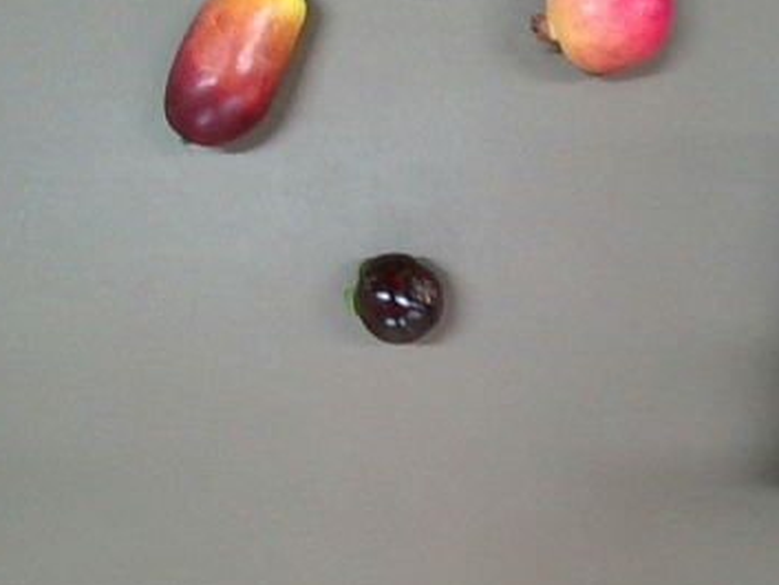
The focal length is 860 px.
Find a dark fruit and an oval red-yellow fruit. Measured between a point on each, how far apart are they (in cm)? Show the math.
Dark fruit: at (396, 292), depth ≈ 55.5 cm
Oval red-yellow fruit: at (239, 43), depth ≈ 53.4 cm
Offset in the image plane ≈ 18.2 cm
Depth offset = 55.5 − 53.4 = 2.1 cm
Straight-line distance = √(offset in the image plane² + depth offset²) = √(18.2² + 2.1²) = 18.3 cm
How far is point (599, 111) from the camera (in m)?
0.579
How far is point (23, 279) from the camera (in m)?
0.620
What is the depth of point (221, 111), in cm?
54.7
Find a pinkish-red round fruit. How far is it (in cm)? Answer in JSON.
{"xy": [605, 16], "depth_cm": 50.4}
